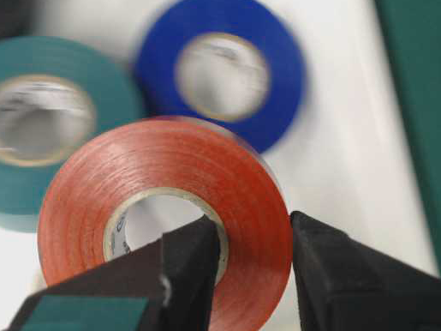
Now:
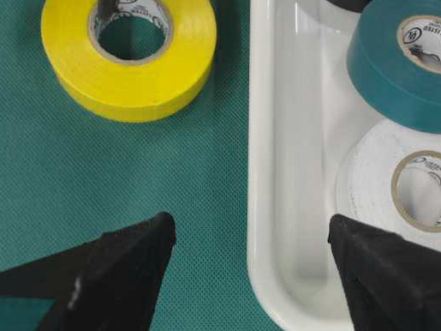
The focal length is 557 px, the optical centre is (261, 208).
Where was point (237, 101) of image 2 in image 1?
out of view
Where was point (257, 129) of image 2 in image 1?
out of view
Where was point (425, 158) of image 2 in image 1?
hidden
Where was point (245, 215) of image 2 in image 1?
out of view
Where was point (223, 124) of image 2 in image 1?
out of view
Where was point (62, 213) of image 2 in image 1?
out of view
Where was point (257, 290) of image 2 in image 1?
out of view
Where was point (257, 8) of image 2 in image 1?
out of view
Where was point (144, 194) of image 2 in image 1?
out of view
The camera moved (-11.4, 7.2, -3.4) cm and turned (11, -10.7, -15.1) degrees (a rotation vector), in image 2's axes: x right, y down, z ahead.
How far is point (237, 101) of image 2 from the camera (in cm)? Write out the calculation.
Match in image 1: out of view, so can't triangulate
Depth ≈ 26.4 cm
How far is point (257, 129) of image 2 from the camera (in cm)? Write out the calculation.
Match in image 1: out of view, so can't triangulate
Depth ≈ 21.9 cm
